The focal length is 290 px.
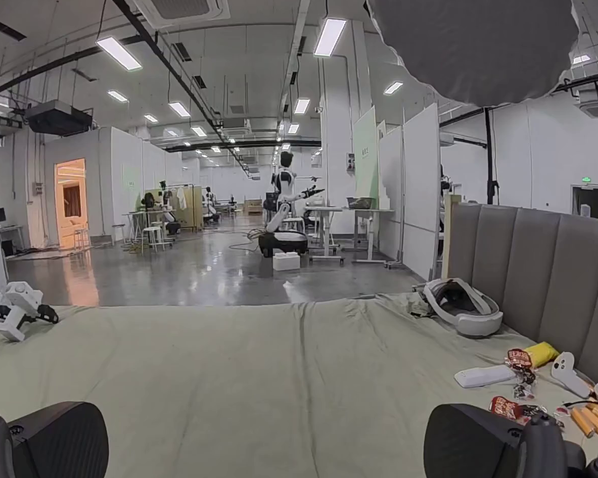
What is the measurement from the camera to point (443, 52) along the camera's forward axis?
2.940 feet

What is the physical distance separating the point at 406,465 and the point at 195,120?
27.086 ft

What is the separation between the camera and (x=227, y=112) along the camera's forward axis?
24.413 feet

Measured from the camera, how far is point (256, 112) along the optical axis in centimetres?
748.3

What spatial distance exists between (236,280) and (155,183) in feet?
16.65

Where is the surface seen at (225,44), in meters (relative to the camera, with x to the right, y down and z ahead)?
(-1.553, -4.650, 5.702)

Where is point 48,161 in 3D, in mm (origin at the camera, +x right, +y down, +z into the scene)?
(-6348, -2276, 5411)

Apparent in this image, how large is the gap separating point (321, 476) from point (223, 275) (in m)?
3.28

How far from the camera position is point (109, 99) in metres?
5.85

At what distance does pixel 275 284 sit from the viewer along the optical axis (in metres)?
3.03

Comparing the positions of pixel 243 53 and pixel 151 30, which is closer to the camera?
pixel 151 30

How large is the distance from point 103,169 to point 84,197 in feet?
3.07

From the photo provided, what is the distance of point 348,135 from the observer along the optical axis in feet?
19.35

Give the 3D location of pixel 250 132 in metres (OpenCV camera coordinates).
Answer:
(-1.219, -2.853, 7.267)

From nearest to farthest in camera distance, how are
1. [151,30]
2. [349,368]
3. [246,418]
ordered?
[246,418] → [349,368] → [151,30]

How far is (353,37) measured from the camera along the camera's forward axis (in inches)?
220.31

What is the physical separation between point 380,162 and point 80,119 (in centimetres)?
668.3

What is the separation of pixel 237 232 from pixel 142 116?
167.76 inches

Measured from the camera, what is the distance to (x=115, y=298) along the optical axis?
8.467 ft

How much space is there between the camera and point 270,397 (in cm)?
47.1

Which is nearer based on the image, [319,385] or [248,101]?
[319,385]

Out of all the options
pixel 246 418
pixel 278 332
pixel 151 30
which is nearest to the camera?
pixel 246 418

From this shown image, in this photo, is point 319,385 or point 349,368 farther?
point 349,368
